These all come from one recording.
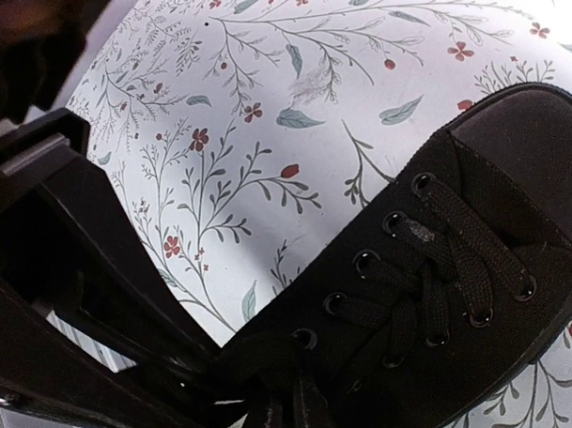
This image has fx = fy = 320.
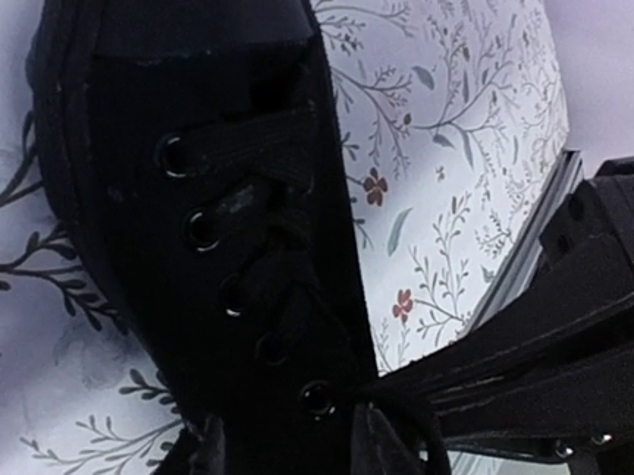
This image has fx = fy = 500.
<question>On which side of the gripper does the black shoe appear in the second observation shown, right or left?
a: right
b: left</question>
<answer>b</answer>
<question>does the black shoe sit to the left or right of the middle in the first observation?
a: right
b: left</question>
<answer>a</answer>
